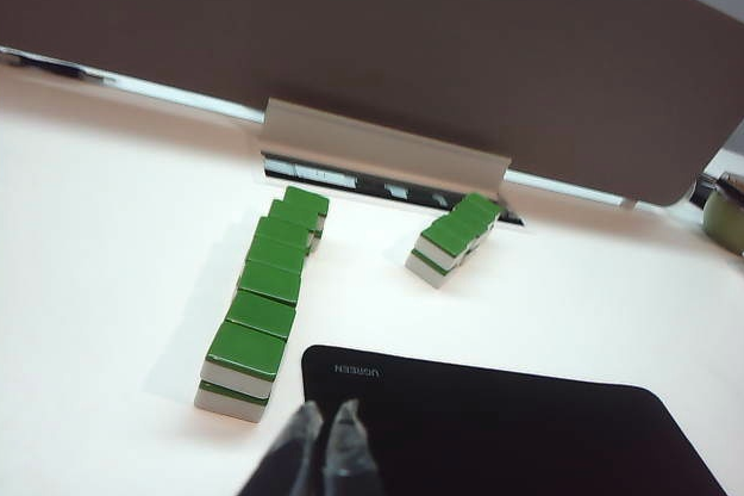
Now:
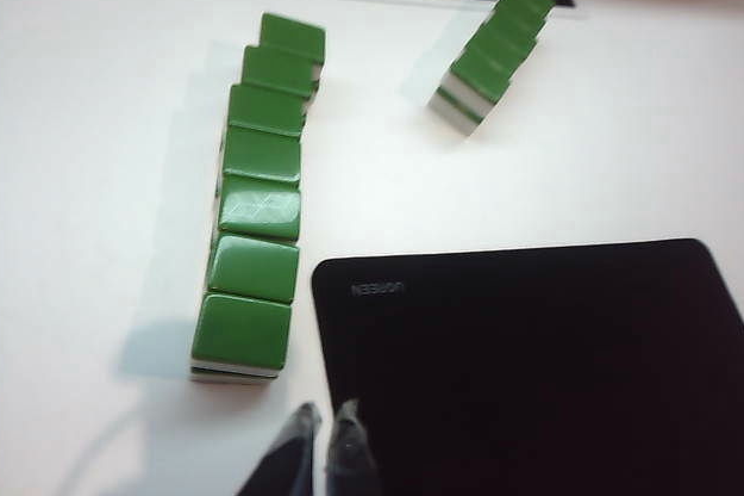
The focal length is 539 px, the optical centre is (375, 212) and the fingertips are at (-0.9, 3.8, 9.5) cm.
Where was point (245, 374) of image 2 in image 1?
[244, 395]
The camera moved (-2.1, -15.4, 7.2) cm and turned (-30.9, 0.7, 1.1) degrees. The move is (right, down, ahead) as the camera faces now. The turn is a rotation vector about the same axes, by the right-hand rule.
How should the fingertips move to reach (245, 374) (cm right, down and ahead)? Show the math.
Same point in image 1: (244, 395)
Lens distortion: small
Without the rotation = (244, 395) rotated by (30.9, -0.7, -1.1) degrees = (242, 99)
Shift in y = 99 − 374 = -275 px
Pixels from centre = 99 − 212 = -113 px
Depth = (focal length × move down − pixels from centre × move ahead) ÷ shift = (539 × (-15.4) − (-113) × 7.2) ÷ (-275) = (-8300.6 − (-813.6)) ÷ (-275) = -7487 ÷ (-275) = 27.2 cm
Right of the camera = (x − centre x) × depth ÷ focal length = (245 − 375) × 27.2 ÷ 539 = -6.6 cm
Down from the camera = (y − centre y) × depth ÷ focal length = (374 − 212) × 27.2 ÷ 539 = 8.2 cm
From the fingertips = (right, down, depth) − fingertips = (-6.6, 8.2, 27.2) − (-0.9, 3.8, 9.5) = (-5.7, 4.4, 17.7) cm
Between the fingers? no
